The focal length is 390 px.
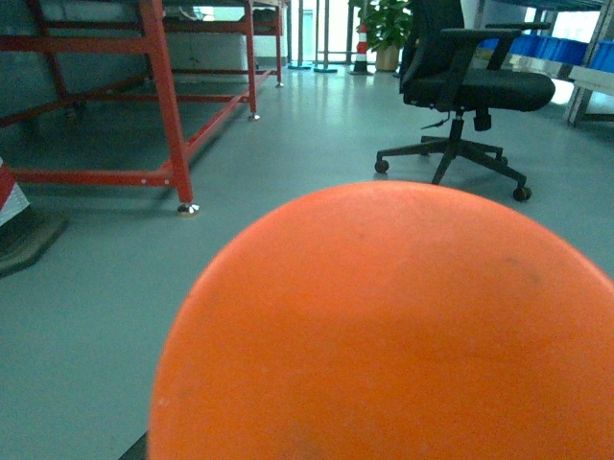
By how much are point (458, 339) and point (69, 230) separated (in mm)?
1471

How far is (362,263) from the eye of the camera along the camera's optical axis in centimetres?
8.2

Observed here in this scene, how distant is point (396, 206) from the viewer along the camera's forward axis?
0.306ft

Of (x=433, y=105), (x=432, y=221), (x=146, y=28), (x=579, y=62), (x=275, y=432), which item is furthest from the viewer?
(x=579, y=62)

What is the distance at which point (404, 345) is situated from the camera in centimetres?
7.2

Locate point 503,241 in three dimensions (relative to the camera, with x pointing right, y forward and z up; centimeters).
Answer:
(4.2, 8.4, -0.1)

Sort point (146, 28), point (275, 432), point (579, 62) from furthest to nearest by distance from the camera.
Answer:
1. point (579, 62)
2. point (146, 28)
3. point (275, 432)

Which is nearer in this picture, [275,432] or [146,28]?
[275,432]

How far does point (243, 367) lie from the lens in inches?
2.86

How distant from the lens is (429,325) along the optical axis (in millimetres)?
74

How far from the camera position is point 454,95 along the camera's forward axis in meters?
1.352

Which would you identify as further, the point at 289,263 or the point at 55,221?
the point at 55,221

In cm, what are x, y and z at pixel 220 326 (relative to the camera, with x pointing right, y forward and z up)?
(-1.9, 7.7, -1.8)

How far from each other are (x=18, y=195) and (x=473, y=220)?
1448mm

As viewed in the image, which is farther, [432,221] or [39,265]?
[39,265]

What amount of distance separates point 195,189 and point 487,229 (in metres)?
1.606

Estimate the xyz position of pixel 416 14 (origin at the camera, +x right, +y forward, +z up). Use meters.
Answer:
(0.385, 1.427, 0.836)

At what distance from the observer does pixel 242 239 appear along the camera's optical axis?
0.304 feet

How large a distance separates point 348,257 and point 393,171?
1.793 metres

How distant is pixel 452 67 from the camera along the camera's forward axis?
4.322 feet

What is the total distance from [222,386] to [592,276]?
0.080m

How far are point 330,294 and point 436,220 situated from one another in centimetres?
3.1

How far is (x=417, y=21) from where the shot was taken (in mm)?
1440
